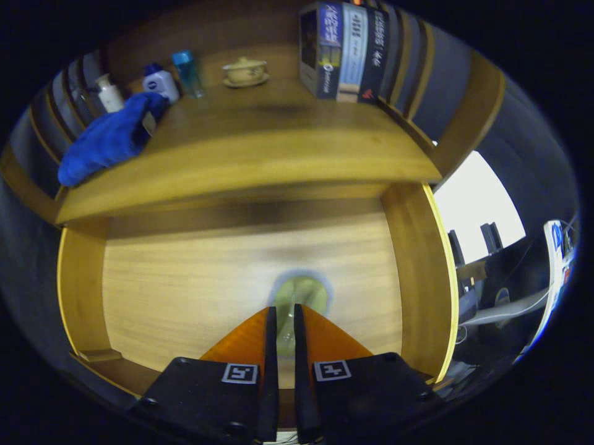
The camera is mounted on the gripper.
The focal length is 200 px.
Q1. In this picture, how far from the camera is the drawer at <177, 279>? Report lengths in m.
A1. 0.221 metres

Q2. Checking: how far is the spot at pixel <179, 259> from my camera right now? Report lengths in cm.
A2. 23.4 centimetres

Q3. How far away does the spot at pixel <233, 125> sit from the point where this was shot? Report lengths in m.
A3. 0.213 metres

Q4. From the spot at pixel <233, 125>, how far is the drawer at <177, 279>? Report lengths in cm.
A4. 24.1 centimetres

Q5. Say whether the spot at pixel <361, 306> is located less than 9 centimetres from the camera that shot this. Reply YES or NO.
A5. NO

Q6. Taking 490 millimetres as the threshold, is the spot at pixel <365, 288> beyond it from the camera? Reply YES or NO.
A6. NO

